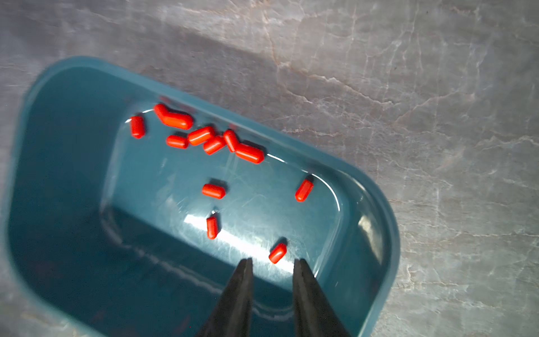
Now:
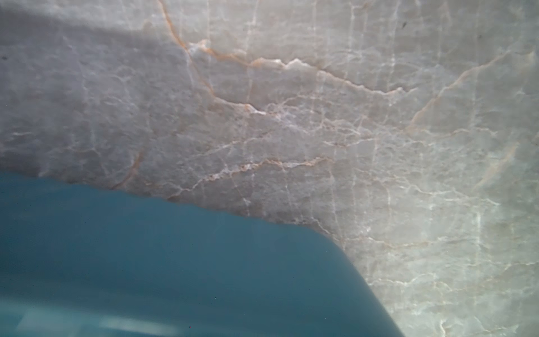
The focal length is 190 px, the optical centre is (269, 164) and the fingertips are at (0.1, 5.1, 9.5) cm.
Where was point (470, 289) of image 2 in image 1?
[430, 245]
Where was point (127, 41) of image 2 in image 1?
[251, 57]
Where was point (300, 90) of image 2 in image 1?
[333, 93]
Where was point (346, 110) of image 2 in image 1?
[357, 108]
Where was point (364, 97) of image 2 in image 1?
[369, 103]
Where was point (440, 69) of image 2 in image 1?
[415, 94]
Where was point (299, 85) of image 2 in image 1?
[333, 91]
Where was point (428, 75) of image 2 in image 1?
[407, 97]
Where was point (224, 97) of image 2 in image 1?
[291, 91]
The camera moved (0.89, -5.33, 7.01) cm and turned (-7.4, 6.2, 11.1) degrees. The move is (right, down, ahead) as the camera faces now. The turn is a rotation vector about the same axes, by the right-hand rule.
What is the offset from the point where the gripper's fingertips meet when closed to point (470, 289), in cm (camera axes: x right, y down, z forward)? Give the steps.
In image 1: (430, 245)
Lens distortion: small
With the camera's turn undone = (430, 245) rotated by (7.4, -6.2, -11.1) degrees = (402, 186)
Shift in y = 186 − 289 = -103 px
Pixels from centre = 186 − 164 = 22 px
Depth = (focal length × move down − pixels from centre × move ahead) ÷ shift = (190 × (-5.33) − 22 × 7.01) ÷ (-103) = (-1012.7 − 154.22) ÷ (-103) = -1166.92 ÷ (-103) = 11.3 cm
Right of the camera ≈ 12.0 cm
Down from the camera ≈ 7.0 cm
From the fingertips = (right, down, depth) − fingertips = (12.0, 7.0, 11.3) − (0.1, 5.1, 9.5) = (11.9, 1.9, 1.8) cm
Between the fingers? no
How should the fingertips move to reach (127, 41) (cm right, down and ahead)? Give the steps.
In image 1: (251, 57)
Lens distortion: small
With the camera's turn undone = (251, 57) rotated by (7.4, -6.2, -11.1) degrees = (202, 27)
Shift in x = 202 − 127 = 75 px
Pixels from centre = 202 − 269 = -67 px
Depth = (focal length × move right − pixels from centre × move ahead) ÷ shift = (190 × 0.89 − (-67) × 7.01) ÷ 75 = (169.1 − (-469.67)) ÷ 75 = 638.77 ÷ 75 = 8.5 cm
Right of the camera ≈ -6.4 cm
Down from the camera ≈ -5.2 cm
From the fingertips = (right, down, depth) − fingertips = (-6.4, -5.2, 8.5) − (0.1, 5.1, 9.5) = (-6.5, -10.3, -1.0) cm
Between the fingers? no
